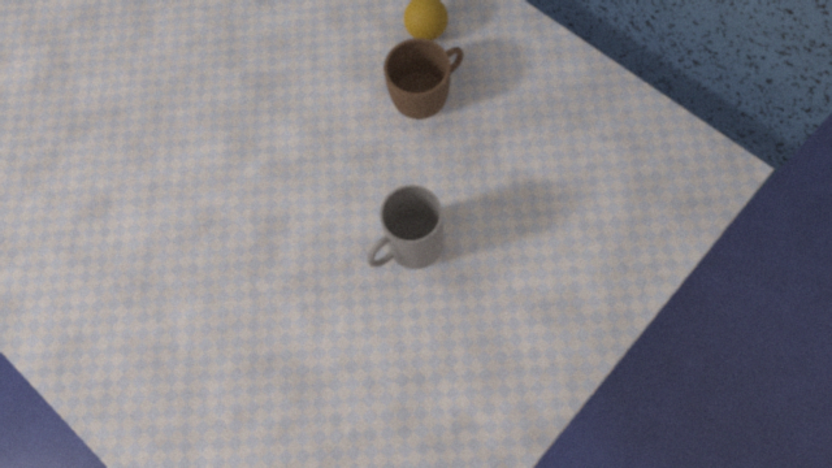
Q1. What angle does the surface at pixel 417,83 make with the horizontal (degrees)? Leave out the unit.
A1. 0

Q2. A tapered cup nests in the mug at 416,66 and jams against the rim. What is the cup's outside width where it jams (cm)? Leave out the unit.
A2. 8

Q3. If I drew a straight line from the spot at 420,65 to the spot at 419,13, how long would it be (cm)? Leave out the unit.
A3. 7

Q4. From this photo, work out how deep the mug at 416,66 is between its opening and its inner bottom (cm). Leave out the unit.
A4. 7

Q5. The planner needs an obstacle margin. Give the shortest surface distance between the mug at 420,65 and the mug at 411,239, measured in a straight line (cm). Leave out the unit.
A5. 15

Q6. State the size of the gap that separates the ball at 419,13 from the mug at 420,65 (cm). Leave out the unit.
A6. 3

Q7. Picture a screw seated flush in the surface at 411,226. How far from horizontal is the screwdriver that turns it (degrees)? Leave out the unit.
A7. 89

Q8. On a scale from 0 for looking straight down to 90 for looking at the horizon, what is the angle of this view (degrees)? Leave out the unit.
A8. 20

